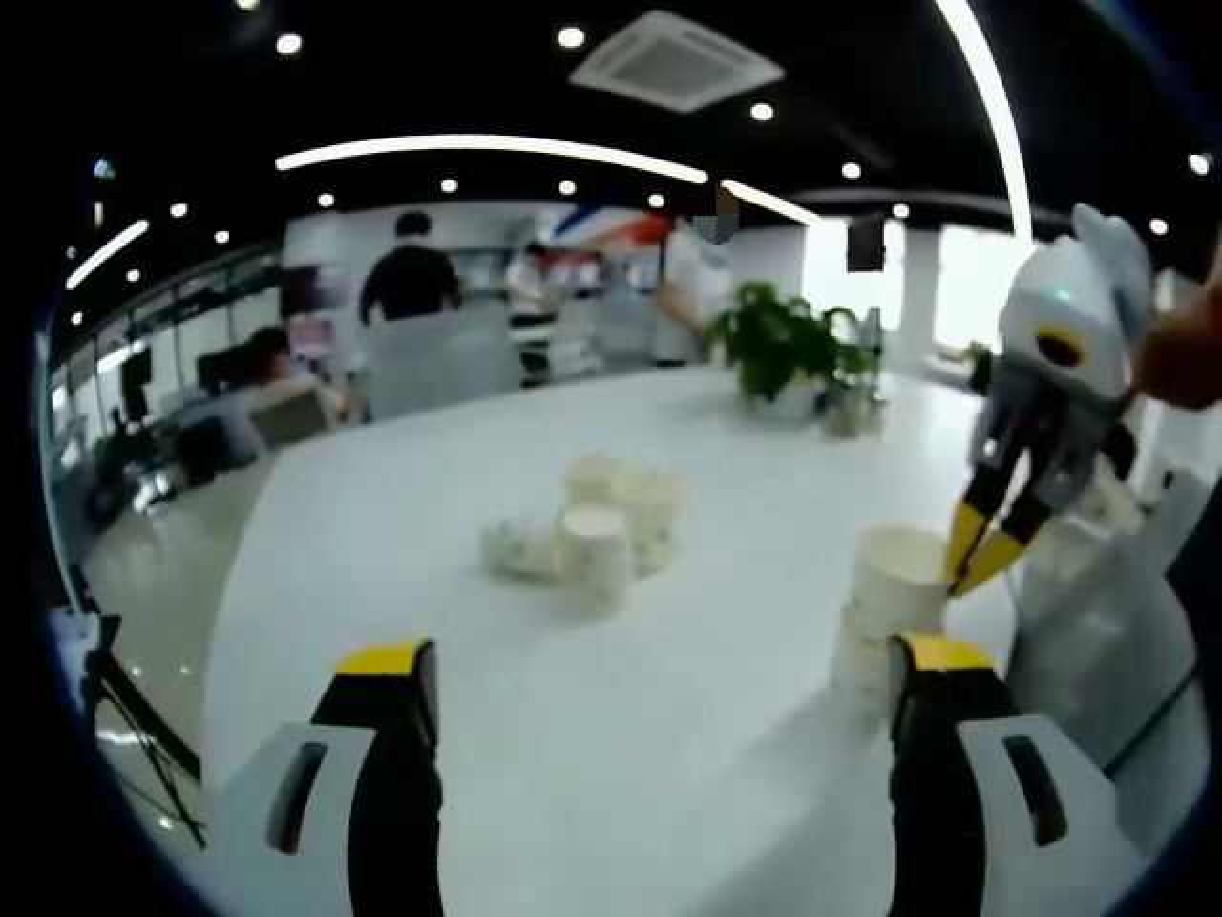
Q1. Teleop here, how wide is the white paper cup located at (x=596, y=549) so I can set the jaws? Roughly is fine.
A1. roughly 6 centimeters

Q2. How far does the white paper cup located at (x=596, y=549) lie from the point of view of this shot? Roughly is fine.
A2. Around 32 centimeters.

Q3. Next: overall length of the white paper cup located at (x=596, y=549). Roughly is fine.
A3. About 9 centimeters.

